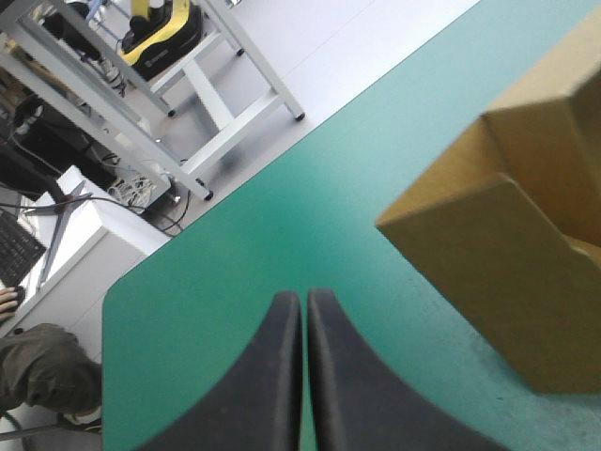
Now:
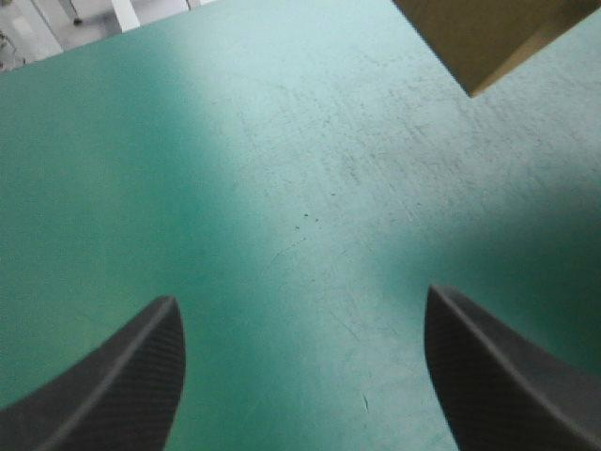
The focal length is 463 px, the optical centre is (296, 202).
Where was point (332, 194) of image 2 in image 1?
[500, 400]
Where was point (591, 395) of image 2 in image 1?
on the gripper
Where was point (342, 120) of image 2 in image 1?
hidden
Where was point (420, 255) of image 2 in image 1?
out of view
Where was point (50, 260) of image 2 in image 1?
out of view
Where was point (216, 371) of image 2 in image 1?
out of view
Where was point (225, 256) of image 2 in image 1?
out of view
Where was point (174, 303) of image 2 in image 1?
on the gripper
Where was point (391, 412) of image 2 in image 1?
out of view
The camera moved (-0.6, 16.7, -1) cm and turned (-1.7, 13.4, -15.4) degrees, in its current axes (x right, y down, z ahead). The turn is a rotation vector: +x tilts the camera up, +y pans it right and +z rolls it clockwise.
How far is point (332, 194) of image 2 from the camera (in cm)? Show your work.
Match in image 1: (500, 400)
Lens distortion: small
Without the rotation = (500, 400) rotated by (1.7, -13.4, 15.4) degrees = (328, 403)
Parallax in y = 403 - 194 = 209 px
Pixels from centre = 403 - 202 = 201 px
Depth = (focal length * move down - pixels from centre * move ahead) / parallax = (463 * 16.7 - 201 * (-1)) / 209 = (7732.1 - (-201)) / 209 = 7933.1 / 209 = 38.0 cm
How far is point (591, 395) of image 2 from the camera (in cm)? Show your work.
Match in image 1: it moves with the camera, so can't triangulate
Depth by eye ≈ 7.0 cm
